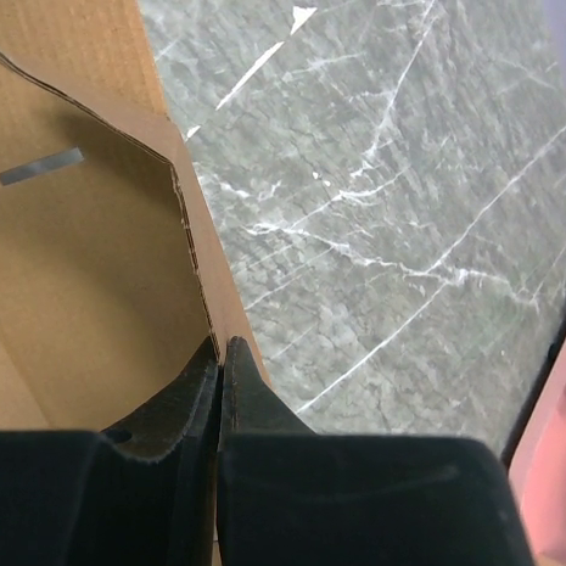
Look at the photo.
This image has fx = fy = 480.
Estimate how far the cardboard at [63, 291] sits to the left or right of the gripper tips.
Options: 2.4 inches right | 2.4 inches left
2.4 inches left
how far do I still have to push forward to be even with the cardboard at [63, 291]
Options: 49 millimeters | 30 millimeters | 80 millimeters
30 millimeters
